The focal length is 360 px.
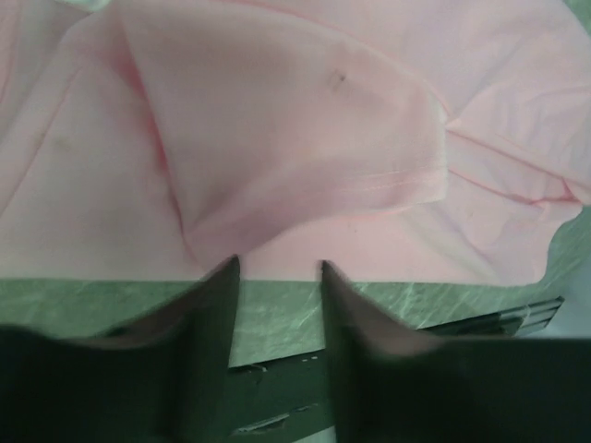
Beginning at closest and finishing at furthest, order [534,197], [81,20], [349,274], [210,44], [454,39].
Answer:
[81,20] < [210,44] < [454,39] < [349,274] < [534,197]

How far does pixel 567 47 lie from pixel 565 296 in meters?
0.591

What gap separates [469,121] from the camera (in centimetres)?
26.8

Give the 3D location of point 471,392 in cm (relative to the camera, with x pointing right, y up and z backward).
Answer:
(1.5, -1.4, -3.0)

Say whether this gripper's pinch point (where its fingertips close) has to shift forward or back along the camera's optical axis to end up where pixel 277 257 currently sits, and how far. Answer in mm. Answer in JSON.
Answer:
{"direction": "forward", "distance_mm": 83}

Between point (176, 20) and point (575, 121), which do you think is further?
point (575, 121)

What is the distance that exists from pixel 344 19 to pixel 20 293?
197mm

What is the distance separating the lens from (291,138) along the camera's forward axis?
19.2 cm

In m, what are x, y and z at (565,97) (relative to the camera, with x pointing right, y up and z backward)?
(0.246, 0.115, -0.324)

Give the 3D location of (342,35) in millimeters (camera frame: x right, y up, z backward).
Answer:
(24, 94, -179)

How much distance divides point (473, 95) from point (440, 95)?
0.119ft

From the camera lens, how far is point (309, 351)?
0.307m

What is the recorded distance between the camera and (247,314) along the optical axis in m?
0.244

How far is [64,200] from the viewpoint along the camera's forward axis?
150 millimetres

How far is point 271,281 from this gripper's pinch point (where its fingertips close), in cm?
9.4

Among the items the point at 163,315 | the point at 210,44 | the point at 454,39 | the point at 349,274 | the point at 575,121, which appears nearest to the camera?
the point at 163,315

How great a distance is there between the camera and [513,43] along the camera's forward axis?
251 millimetres

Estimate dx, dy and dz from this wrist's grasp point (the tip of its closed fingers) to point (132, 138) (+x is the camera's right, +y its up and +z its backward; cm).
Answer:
(-6.3, 5.4, -0.3)

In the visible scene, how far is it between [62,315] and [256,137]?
0.129 meters

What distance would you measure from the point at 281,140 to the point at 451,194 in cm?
17.9

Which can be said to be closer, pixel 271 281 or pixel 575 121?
pixel 271 281

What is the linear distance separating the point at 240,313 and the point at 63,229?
120 millimetres

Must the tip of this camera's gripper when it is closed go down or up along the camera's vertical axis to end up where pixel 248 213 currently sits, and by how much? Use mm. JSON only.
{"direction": "up", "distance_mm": 23}

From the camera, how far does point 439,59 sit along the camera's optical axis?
22.2cm

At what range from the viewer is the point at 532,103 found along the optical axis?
30.1 centimetres

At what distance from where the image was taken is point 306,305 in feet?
0.895

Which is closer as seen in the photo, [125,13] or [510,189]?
[125,13]
